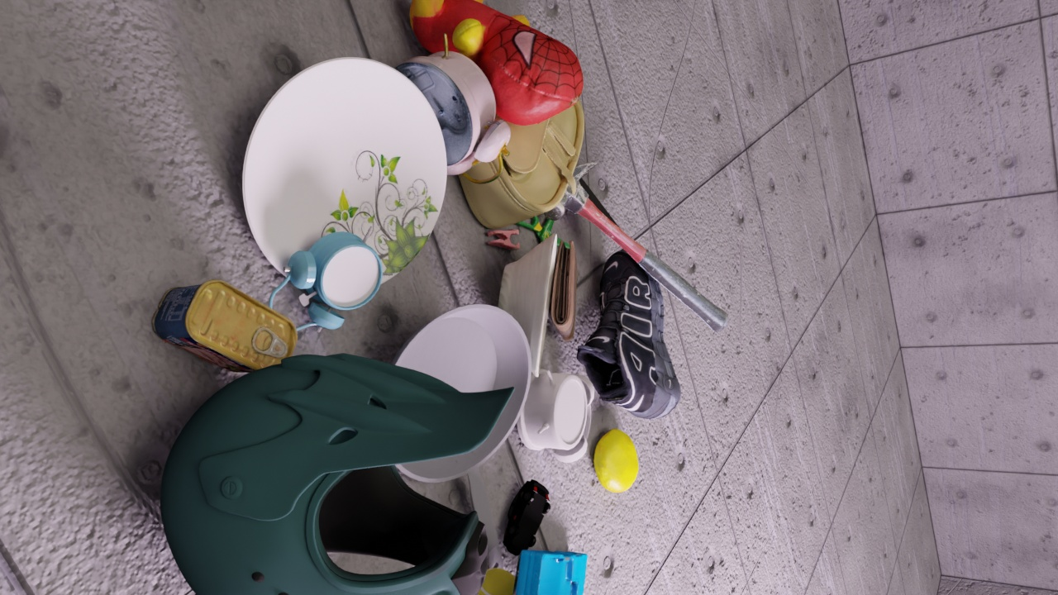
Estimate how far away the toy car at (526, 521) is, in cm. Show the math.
Endpoints: (540, 483), (509, 552)
Physical span ≈ 9.5 cm
Span in the image = √((540 − 509)² + (552 − 483)²) = 76 px
Focal length ≈ 760 px
Depth = focal length × physical span ÷ span in the image = 760 × 9.5 ÷ 76 = 95.0 cm
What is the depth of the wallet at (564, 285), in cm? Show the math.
Endpoints: (565, 242), (563, 339)
Physical span ≈ 13.3 cm
Span in the image = √((565 − 563)² + (339 − 242)²) = 97 px
Depth = focal length × physical span ÷ span in the image = 760 × 13.3 ÷ 97 = 104.2 cm
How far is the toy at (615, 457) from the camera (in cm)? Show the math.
Endpoints: (615, 428), (615, 493)
Physical span ≈ 9.5 cm
Span in the image = 493 − 428 = 65 px
Depth = focal length × physical span ÷ span in the image = 760 × 9.5 ÷ 65 = 111.1 cm
